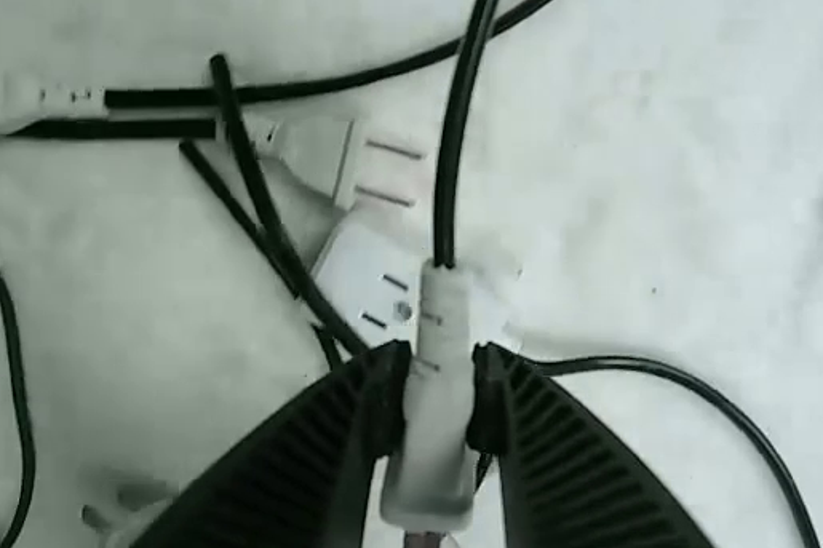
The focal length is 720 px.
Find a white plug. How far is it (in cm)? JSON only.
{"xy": [352, 163], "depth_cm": 17.8}
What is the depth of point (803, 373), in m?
0.200
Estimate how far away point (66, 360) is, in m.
0.206
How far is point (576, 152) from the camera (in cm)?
18.5
